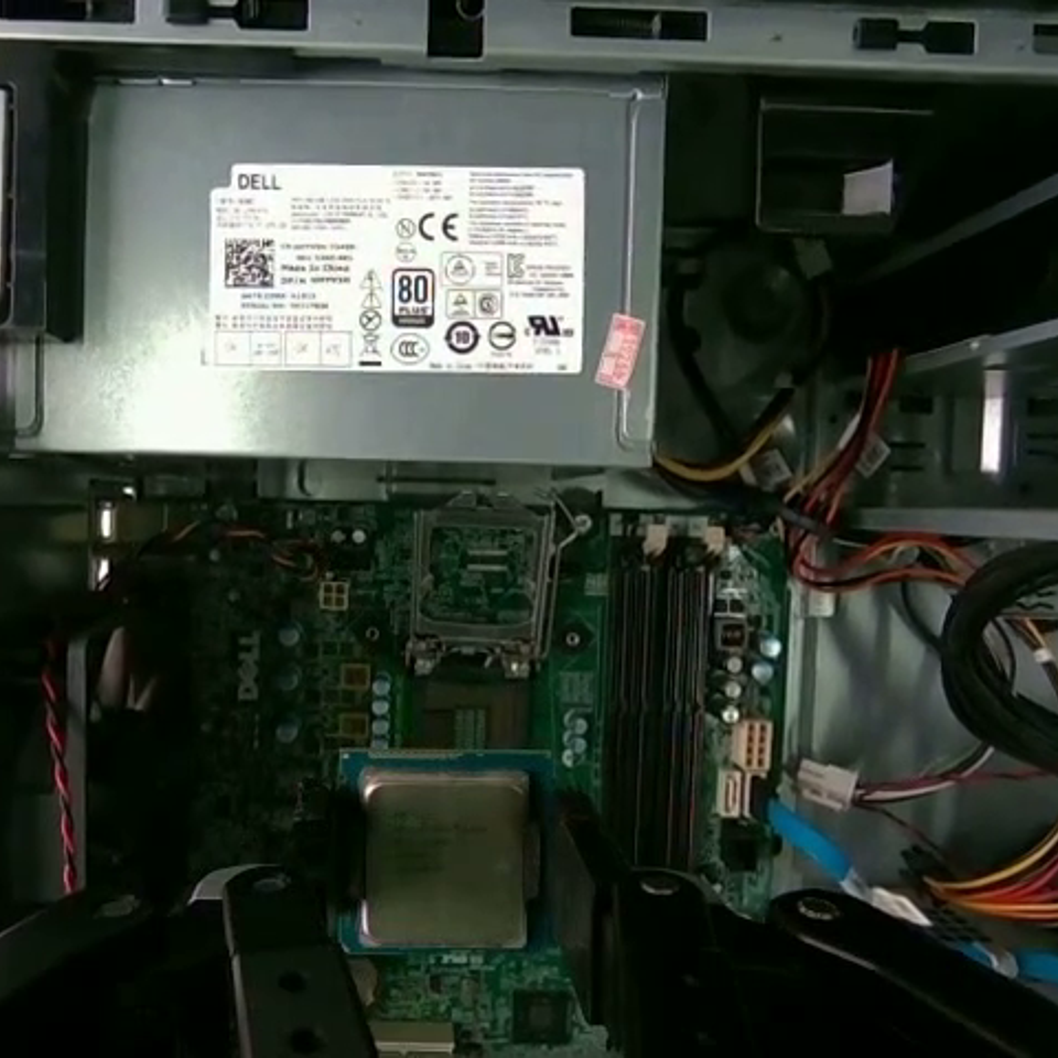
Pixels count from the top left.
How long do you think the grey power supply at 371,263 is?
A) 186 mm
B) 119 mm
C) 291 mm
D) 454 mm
B
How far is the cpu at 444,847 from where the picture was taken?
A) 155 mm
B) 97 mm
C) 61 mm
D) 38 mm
A
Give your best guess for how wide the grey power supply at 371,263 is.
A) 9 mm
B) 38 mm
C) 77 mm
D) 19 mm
C
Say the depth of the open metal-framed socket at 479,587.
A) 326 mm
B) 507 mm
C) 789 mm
A
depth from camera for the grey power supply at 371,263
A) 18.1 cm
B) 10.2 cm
A
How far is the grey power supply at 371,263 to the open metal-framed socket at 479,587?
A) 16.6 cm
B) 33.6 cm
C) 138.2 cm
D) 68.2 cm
A
